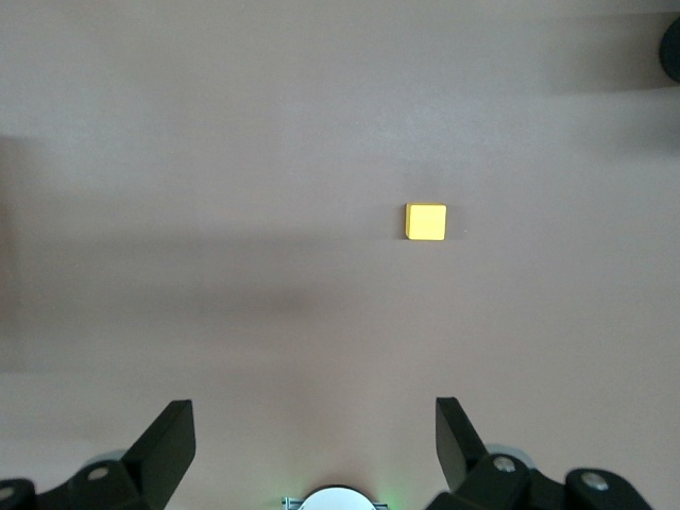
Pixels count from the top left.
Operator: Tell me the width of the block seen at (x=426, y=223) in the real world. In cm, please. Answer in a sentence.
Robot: The estimated width of the block seen at (x=426, y=223) is 5.6 centimeters.
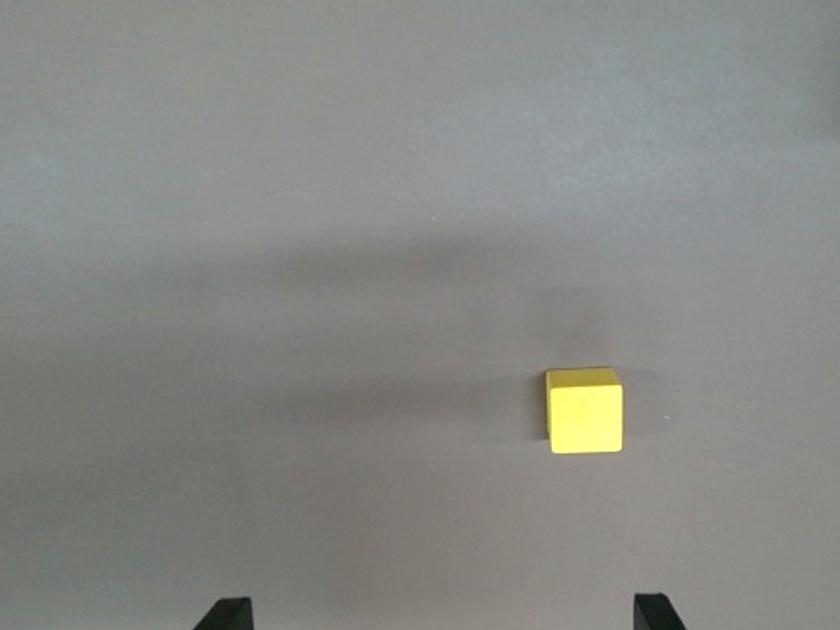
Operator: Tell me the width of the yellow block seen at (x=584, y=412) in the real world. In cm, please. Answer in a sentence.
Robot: The estimated width of the yellow block seen at (x=584, y=412) is 5.4 centimeters.
